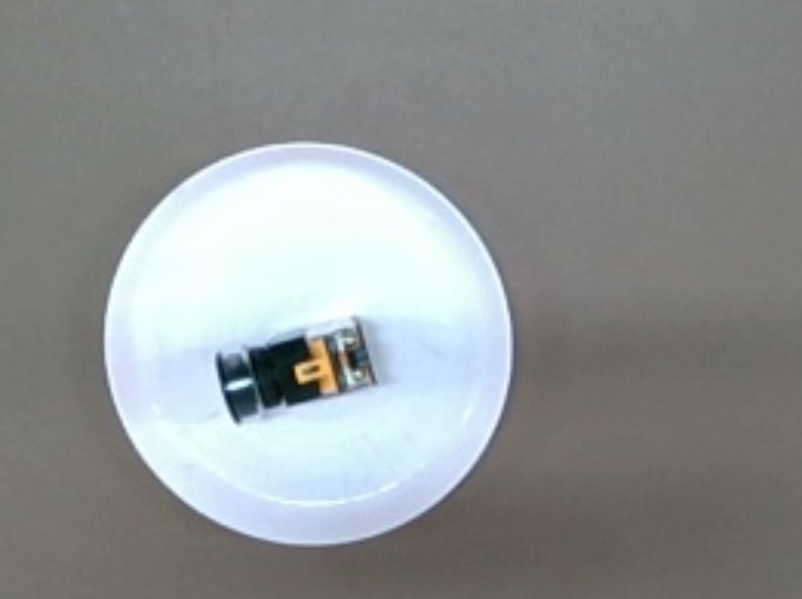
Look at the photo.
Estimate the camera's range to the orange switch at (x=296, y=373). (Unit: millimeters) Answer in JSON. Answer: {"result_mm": 520}
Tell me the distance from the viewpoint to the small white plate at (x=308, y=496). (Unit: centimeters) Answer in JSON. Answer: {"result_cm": 56.7}
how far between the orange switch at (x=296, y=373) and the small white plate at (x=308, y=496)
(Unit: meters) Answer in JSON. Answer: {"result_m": 0.076}
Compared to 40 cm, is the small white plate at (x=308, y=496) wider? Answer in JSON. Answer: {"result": false}
